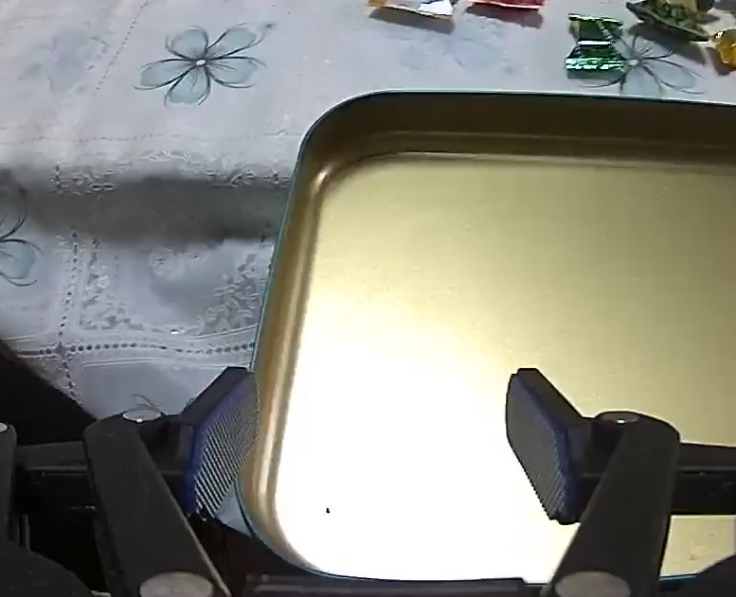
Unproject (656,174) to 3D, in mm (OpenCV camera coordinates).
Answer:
(136, -56, 310)

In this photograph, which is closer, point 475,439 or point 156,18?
point 475,439

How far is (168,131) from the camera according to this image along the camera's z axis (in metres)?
0.361

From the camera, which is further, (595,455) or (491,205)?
(491,205)

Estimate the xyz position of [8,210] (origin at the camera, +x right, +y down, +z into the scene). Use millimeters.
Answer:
(-213, -47, 377)

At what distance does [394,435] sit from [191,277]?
0.166 meters

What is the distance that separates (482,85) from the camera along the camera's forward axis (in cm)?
36.3

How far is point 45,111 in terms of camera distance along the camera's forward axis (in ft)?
1.258

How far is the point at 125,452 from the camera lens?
91 mm

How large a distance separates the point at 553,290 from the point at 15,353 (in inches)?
11.22

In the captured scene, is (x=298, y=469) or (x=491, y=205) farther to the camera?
(x=491, y=205)

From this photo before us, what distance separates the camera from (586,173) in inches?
12.33

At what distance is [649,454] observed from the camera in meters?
0.090

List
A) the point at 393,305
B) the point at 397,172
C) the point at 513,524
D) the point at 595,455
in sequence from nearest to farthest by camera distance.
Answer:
the point at 595,455 < the point at 513,524 < the point at 393,305 < the point at 397,172

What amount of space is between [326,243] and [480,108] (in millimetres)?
92

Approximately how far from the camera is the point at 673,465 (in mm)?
87

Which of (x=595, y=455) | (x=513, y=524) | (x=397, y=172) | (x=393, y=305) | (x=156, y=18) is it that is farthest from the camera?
(x=156, y=18)

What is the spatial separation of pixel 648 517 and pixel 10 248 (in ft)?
1.283

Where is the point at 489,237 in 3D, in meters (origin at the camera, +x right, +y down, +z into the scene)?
(0.052, -0.026, 0.297)

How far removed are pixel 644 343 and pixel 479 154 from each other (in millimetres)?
119

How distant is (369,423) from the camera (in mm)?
255

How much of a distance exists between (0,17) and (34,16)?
36 mm

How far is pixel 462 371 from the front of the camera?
264 millimetres
